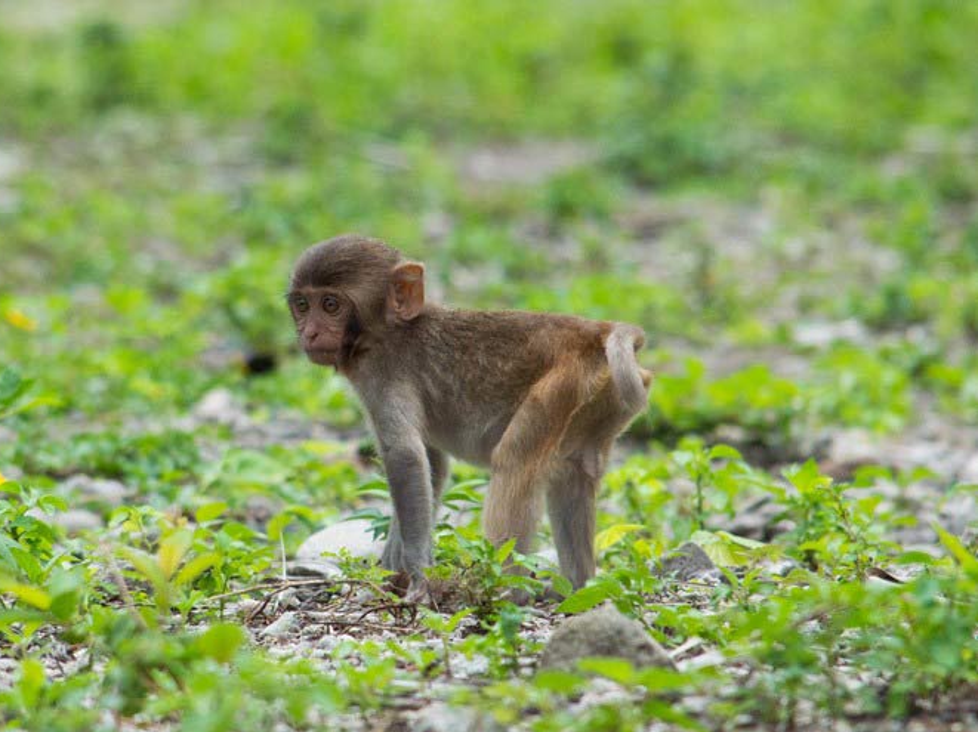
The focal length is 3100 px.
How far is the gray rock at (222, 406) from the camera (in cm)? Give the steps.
Edge pixels: (193, 408), (252, 422)
Physical span ~ 34.0 cm
Apparent span = sqrt((252 - 193)**2 + (422 - 408)**2) = 61 px
Depth = focal length * physical span / apparent span = 3100 * 34.0 / 61 = 1727.9 cm
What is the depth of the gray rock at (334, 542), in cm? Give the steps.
Edge pixels: (299, 546), (383, 543)
Physical span ~ 35.2 cm
Apparent span = sqrt((383 - 299)**2 + (546 - 543)**2) = 84 px
Depth = focal length * physical span / apparent span = 3100 * 35.2 / 84 = 1299.0 cm
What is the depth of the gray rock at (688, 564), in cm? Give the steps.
Edge pixels: (657, 572), (720, 569)
Physical span ~ 24.6 cm
Apparent span = sqrt((720 - 657)**2 + (572 - 569)**2) = 63 px
Depth = focal length * physical span / apparent span = 3100 * 24.6 / 63 = 1210.5 cm
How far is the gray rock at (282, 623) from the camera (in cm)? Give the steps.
Edge pixels: (262, 637), (298, 614)
Physical span ~ 14.7 cm
Apparent span = sqrt((298 - 262)**2 + (637 - 614)**2) = 43 px
Depth = focal length * physical span / apparent span = 3100 * 14.7 / 43 = 1059.8 cm
